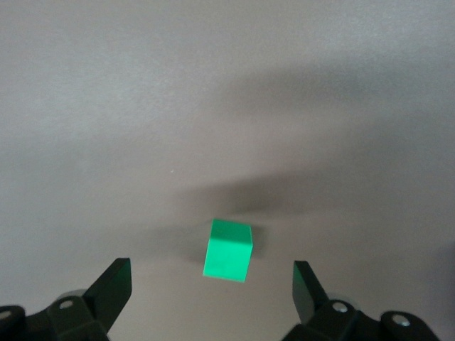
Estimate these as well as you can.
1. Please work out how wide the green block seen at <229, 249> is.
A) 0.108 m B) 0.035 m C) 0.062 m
B
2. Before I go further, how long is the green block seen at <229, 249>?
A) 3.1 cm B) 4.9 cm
B
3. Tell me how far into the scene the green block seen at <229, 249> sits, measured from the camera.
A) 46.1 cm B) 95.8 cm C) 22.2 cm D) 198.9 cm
C
